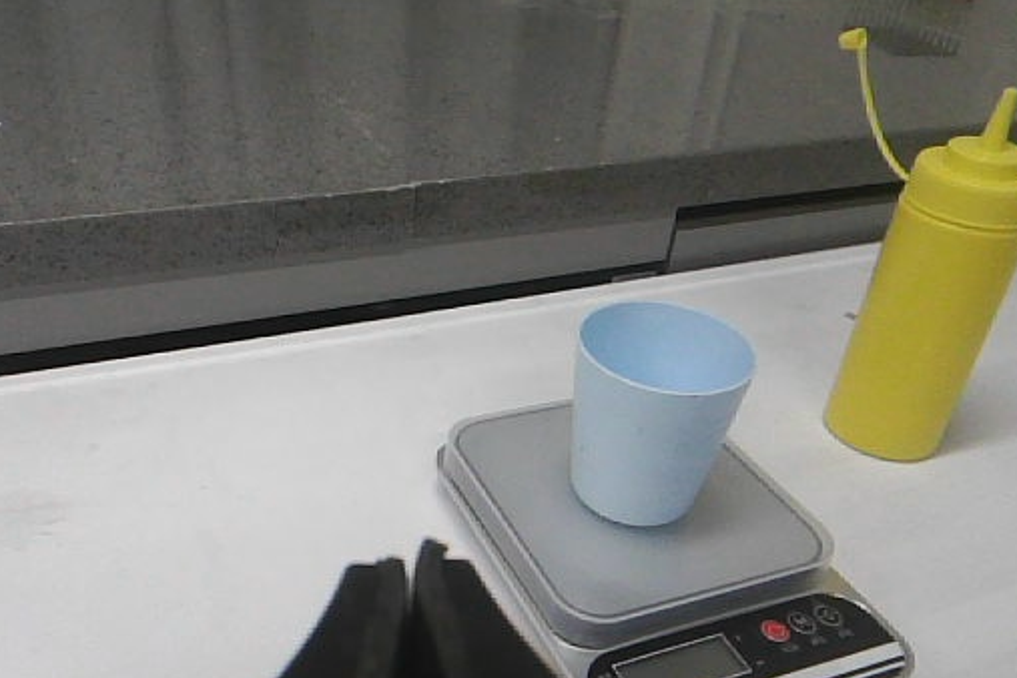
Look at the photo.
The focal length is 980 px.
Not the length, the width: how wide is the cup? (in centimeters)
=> roughly 6.5 centimeters
